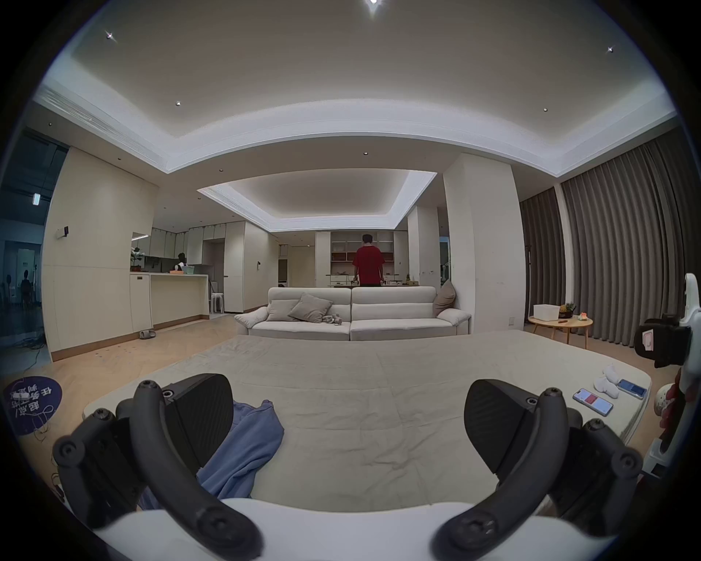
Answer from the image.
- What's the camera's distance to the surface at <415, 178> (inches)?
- 124.9 inches
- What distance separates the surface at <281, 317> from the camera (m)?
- 2.363 meters
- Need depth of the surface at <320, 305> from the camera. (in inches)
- 98.4 inches
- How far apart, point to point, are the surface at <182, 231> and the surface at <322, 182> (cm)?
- 458.6 centimeters
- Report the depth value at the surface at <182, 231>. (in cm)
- 465.3 centimeters
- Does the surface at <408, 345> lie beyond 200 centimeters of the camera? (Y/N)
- N
